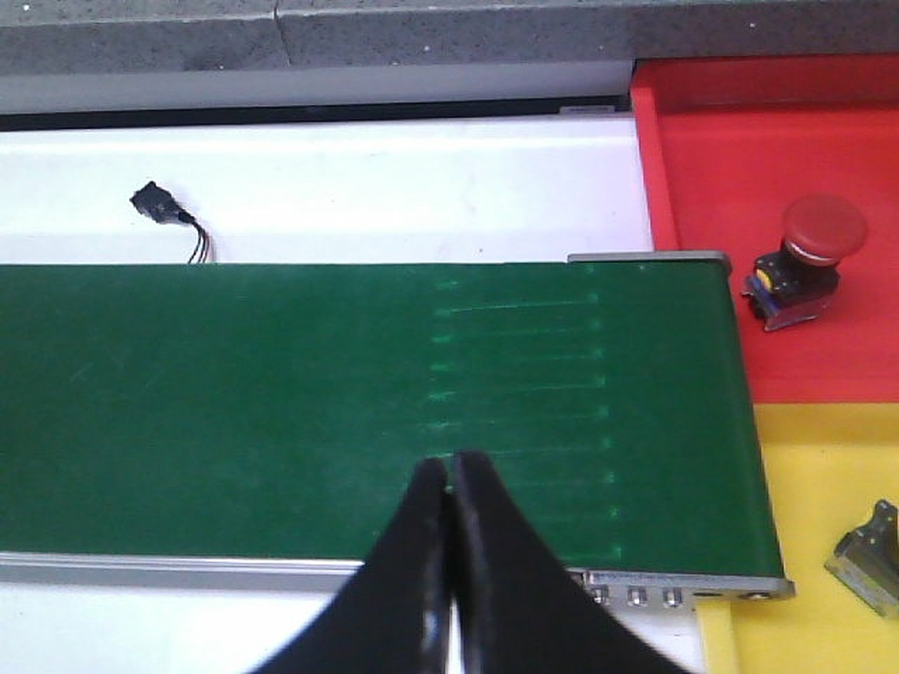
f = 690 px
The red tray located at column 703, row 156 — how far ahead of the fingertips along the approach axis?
35.8 centimeters.
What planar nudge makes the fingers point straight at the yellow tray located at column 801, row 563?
Right: 16.2 centimeters and down: 14.5 centimeters.
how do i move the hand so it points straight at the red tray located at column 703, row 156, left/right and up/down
Right: 16.7 centimeters and up: 1.4 centimeters.
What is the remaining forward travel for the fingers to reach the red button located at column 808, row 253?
21.8 centimeters.
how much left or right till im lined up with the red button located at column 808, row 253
Right: 17.1 centimeters.
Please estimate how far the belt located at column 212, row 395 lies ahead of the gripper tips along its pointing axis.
19.0 centimeters.
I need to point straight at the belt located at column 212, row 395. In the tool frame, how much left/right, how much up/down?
Left: 10.9 centimeters and down: 7.3 centimeters.
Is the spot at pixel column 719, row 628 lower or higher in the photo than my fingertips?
Lower.
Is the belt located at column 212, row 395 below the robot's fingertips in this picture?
No.
